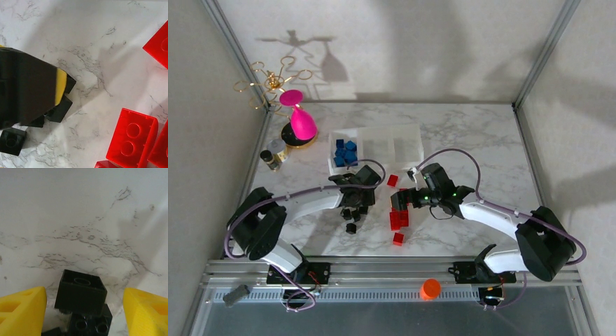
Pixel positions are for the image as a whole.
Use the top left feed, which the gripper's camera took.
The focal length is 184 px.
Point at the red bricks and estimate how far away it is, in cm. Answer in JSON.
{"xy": [131, 140], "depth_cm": 15.5}
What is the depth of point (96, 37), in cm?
22.4
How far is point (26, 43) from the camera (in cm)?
30.9
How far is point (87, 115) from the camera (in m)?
0.212
